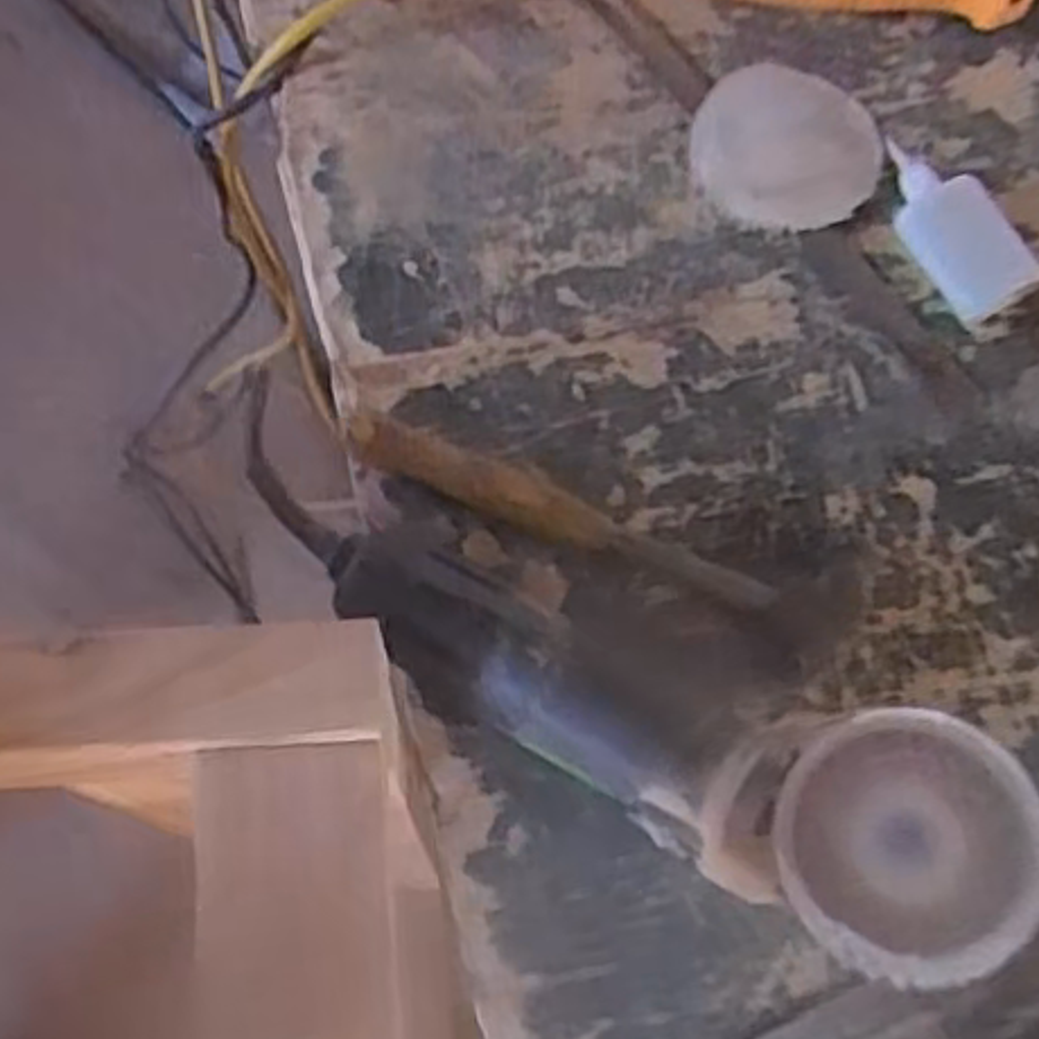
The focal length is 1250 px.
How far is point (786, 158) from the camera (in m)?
0.615
